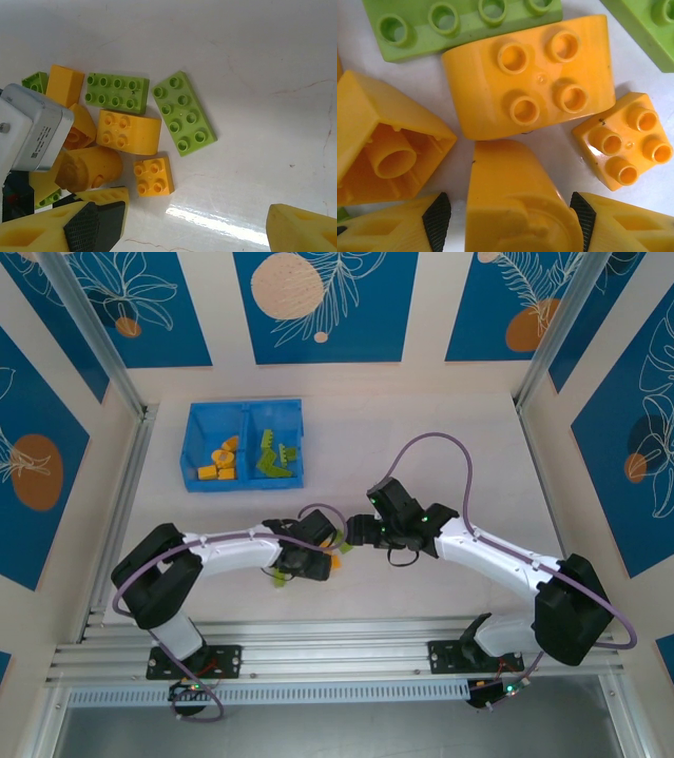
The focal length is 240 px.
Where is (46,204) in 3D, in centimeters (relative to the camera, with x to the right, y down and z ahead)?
(-12.8, 8.2, 25.8)

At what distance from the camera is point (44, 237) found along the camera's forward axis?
66 millimetres

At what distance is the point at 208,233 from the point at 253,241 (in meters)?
0.04

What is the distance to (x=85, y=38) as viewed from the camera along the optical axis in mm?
251

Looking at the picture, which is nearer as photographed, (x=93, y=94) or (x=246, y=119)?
(x=246, y=119)

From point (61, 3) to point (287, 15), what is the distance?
22.8cm

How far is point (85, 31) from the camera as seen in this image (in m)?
0.25

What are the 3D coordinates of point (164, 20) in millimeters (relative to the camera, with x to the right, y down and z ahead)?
(-3, -91, 211)

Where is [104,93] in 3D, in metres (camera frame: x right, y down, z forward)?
(-0.059, -0.030, 0.229)

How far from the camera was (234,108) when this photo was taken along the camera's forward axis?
186 mm

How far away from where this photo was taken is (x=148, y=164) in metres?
0.21

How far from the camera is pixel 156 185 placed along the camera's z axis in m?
0.21

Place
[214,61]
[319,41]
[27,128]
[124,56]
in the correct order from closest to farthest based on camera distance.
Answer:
1. [27,128]
2. [319,41]
3. [214,61]
4. [124,56]

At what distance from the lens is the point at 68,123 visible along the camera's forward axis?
0.536 ft

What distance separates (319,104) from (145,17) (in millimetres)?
159

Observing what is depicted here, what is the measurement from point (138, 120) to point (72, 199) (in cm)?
7.8

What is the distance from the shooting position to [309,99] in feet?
0.54

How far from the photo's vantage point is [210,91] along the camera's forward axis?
194 millimetres

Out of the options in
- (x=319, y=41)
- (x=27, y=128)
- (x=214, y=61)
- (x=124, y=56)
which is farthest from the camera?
(x=124, y=56)

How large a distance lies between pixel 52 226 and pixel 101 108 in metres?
0.18

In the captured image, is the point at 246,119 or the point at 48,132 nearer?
the point at 48,132

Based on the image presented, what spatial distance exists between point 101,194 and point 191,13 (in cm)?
16.2
